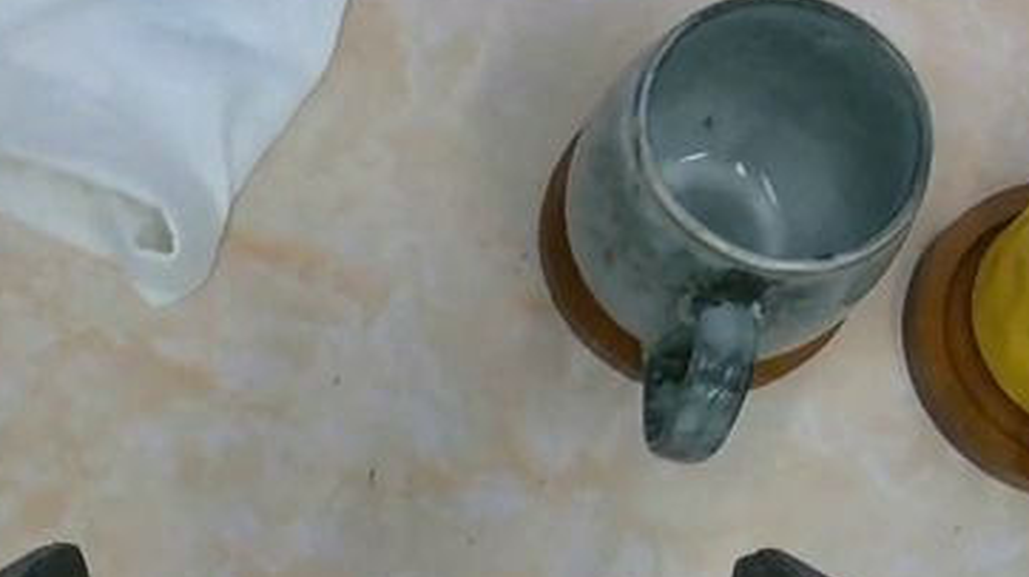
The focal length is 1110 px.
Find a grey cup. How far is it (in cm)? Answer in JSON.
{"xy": [746, 180], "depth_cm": 36.3}
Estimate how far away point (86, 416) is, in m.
0.365
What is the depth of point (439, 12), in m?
0.396
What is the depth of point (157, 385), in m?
0.368
